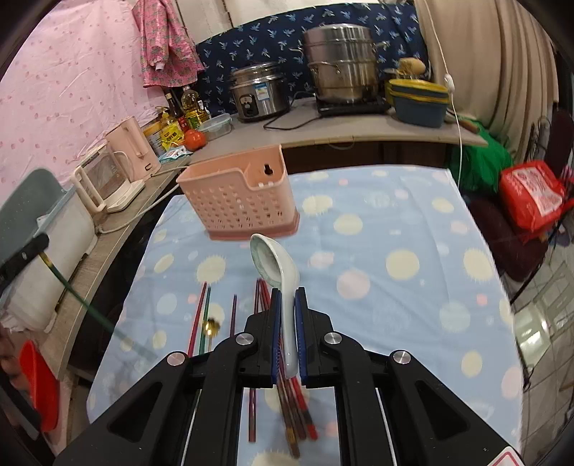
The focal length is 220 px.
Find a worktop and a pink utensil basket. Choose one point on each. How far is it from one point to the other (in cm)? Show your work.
Worktop: pixel (412, 229), depth ≈ 33.5 cm
Pink utensil basket: pixel (236, 200), depth ≈ 34.9 cm
Offset in the image plane ≈ 29.6 cm
Depth offset = 34.9 − 33.5 = 1.4 cm
Straight-line distance = √(offset in the image plane² + depth offset²) = √(29.6² + 1.4²) = 29.6 cm
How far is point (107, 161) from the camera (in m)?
0.489
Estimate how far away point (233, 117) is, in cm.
107.5
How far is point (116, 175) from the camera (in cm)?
53.6
